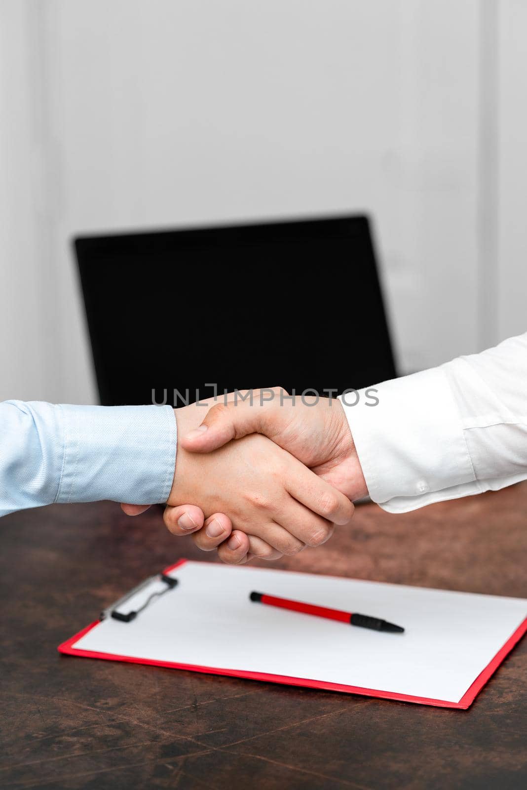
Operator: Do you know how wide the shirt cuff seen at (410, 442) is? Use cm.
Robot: 9.2
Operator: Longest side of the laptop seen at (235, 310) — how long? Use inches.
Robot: 12.9
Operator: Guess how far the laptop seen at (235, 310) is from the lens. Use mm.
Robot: 1481
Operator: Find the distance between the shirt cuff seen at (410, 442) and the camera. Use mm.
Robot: 1150
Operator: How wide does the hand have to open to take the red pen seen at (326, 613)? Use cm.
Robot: 0.9
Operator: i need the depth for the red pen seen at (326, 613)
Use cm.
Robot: 108.5
